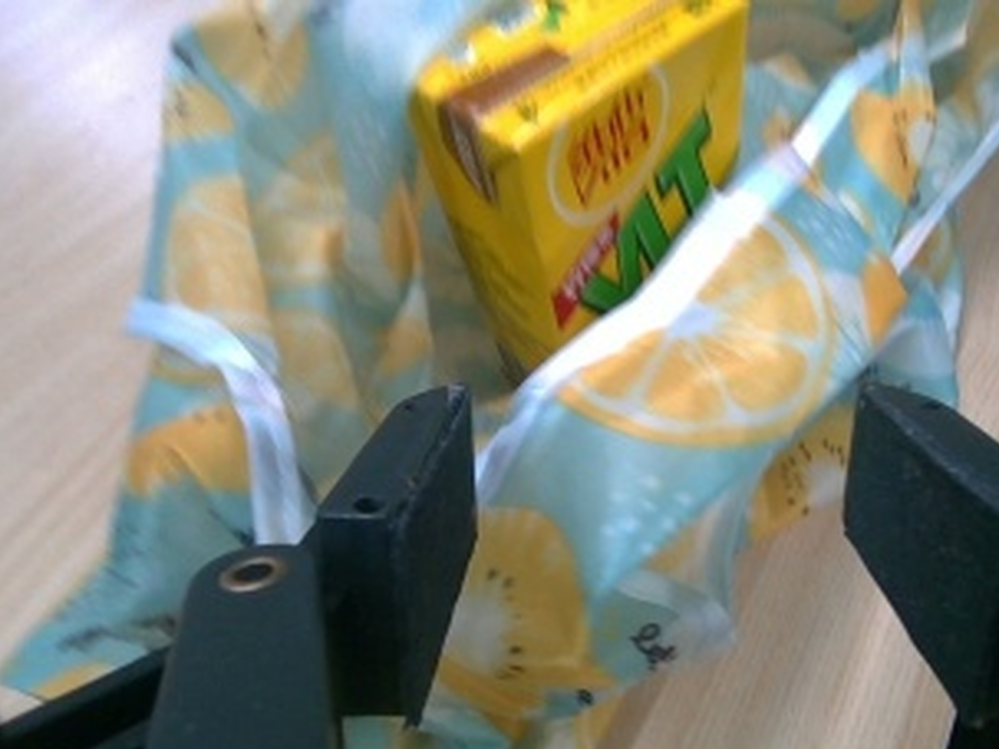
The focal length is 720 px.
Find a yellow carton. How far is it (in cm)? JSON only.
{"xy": [578, 107], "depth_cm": 13.6}
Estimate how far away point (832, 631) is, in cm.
18.1
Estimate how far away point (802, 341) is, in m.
0.142
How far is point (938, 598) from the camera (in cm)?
8.1
